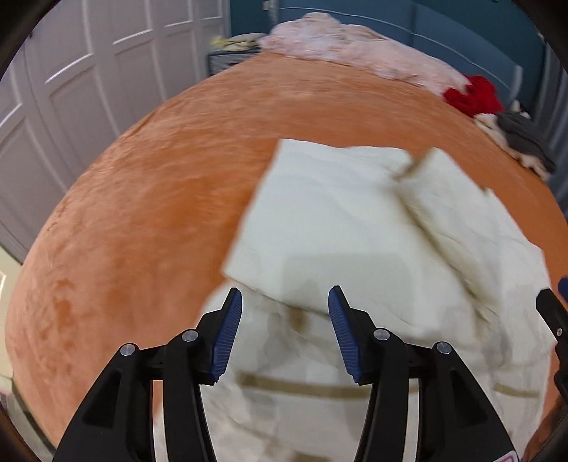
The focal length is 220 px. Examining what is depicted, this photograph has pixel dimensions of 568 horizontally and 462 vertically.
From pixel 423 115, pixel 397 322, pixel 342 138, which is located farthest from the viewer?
pixel 423 115

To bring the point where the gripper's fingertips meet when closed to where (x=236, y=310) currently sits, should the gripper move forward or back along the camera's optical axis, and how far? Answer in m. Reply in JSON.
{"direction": "back", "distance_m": 0.023}

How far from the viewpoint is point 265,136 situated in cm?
34.6

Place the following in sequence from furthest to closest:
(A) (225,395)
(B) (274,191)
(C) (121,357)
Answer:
(B) (274,191)
(A) (225,395)
(C) (121,357)

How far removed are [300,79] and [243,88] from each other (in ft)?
0.67

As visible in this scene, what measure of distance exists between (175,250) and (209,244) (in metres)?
0.04

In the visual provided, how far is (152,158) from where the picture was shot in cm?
30.7

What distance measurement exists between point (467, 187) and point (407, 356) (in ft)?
0.74

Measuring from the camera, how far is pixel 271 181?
0.23 metres

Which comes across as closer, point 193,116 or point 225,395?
point 225,395

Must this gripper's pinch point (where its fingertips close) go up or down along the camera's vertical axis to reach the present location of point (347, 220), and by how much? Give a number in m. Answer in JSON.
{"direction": "up", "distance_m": 0.052}

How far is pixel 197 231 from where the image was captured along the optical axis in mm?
232

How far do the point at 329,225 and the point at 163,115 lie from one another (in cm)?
48.1

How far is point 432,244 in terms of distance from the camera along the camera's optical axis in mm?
173

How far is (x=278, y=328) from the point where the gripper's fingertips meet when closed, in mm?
44

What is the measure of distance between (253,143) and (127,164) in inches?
9.12

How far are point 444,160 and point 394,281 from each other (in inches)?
6.22

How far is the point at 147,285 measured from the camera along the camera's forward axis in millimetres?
191

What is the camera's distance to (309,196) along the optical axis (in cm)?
21.5

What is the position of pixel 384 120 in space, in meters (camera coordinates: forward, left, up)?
(0.431, -0.238, 0.282)

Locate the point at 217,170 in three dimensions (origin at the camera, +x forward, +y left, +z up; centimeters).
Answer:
(29.0, 9.6, 9.7)

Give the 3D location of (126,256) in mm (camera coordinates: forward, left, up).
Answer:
(207, 185, -20)

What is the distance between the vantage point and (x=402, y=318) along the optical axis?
0.15 m

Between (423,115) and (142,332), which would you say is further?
(423,115)

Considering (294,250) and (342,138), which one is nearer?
(294,250)

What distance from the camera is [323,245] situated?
186mm

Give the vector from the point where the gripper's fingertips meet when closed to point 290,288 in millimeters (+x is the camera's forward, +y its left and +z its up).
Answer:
(39, -4, -4)
